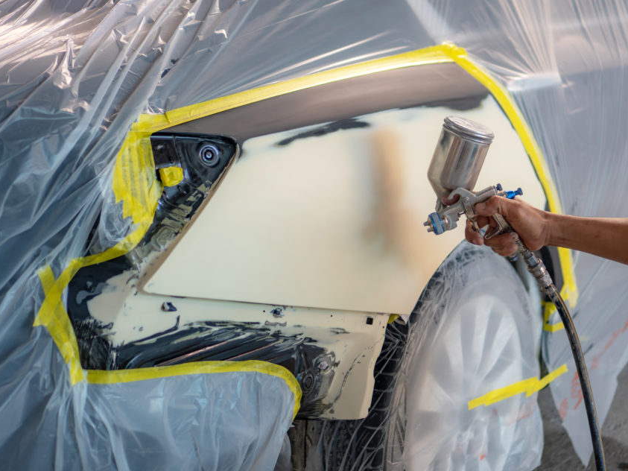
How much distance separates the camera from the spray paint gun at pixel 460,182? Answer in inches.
The spray paint gun at pixel 460,182 sits about 59.5 inches away.
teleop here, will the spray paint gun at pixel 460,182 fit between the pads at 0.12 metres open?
No
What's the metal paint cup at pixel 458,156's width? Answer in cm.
I'd say 7.5 centimetres.
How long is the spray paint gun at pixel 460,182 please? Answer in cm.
About 31.1 centimetres.
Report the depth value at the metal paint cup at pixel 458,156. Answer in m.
Roughly 1.481 metres.
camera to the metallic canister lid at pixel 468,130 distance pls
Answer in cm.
Its depth is about 146.5 centimetres.
